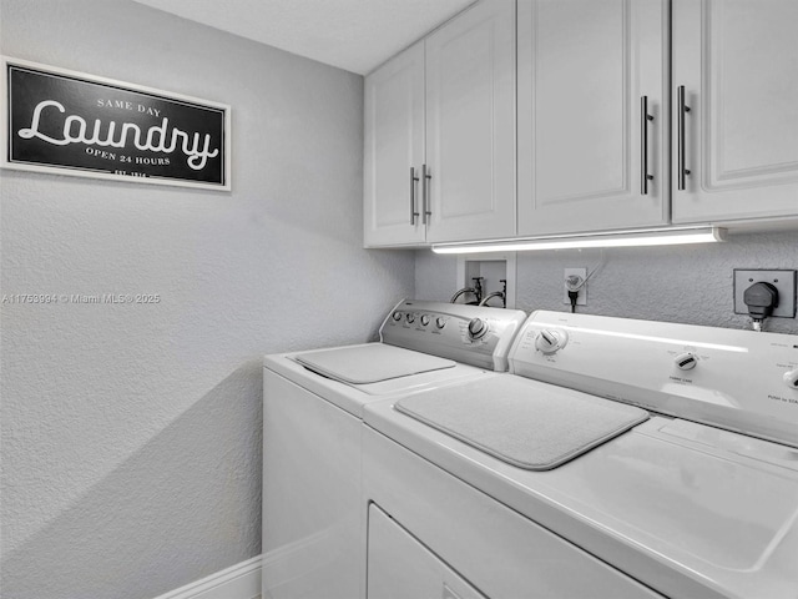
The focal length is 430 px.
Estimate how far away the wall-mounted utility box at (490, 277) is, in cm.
181.1
